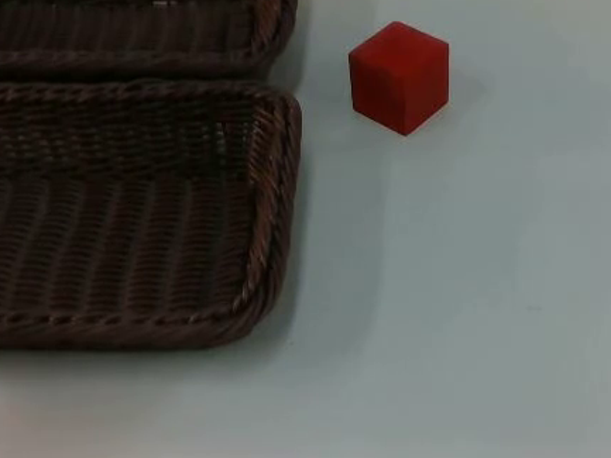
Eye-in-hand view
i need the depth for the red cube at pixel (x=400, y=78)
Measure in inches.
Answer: The camera is 22.0 inches from the red cube at pixel (x=400, y=78).
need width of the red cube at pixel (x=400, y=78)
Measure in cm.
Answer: 6.8 centimetres, roughly.
